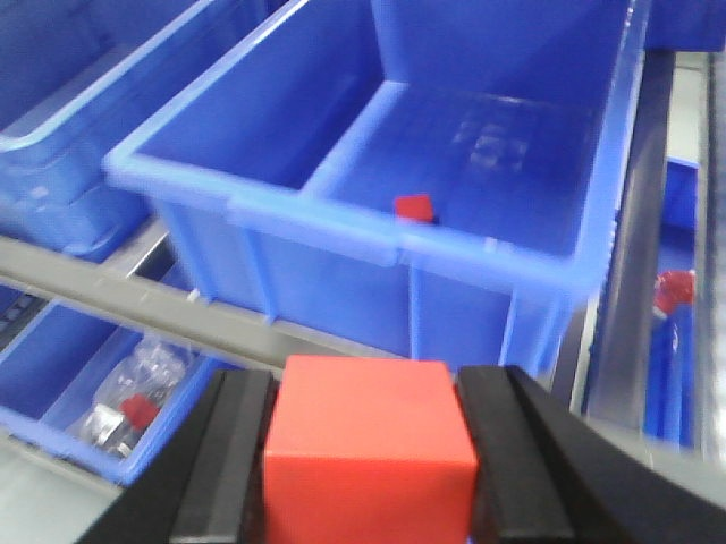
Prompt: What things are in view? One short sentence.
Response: Blue plastic bins, metal rails, small red objects, some clear items and a black gripper holding a red block.

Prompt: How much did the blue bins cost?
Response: The photo can't show that.

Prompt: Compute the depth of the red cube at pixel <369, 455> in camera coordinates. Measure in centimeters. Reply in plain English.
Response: In camera coordinates, the red cube at pixel <369, 455> has a depth of 8.8 cm.

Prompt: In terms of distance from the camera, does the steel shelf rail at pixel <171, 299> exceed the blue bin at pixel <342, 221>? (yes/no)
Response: Yes.

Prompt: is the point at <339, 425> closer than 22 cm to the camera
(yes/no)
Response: Yes.

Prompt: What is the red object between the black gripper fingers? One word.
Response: Cube

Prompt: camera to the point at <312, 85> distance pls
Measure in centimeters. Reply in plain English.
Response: The distance from the camera to the point at <312, 85> is 66.1 cm.

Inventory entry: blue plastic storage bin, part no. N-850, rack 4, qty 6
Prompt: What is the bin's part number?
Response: N-850

